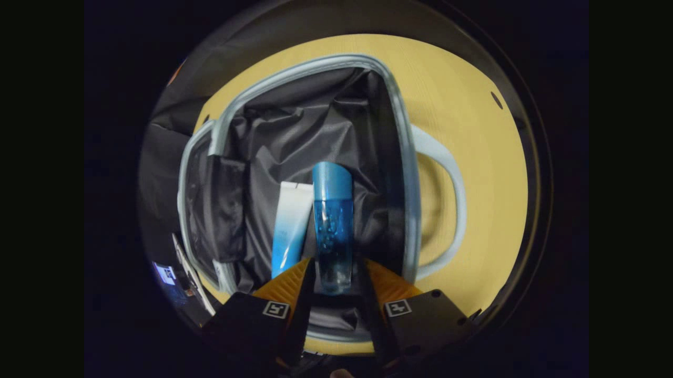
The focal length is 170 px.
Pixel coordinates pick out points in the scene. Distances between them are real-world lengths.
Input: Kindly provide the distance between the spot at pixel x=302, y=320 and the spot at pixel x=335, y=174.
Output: 12.8 cm
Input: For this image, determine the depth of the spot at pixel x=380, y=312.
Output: 6.7 cm
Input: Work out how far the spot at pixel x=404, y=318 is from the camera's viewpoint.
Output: 5.3 cm
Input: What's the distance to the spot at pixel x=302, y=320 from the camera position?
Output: 6.8 cm
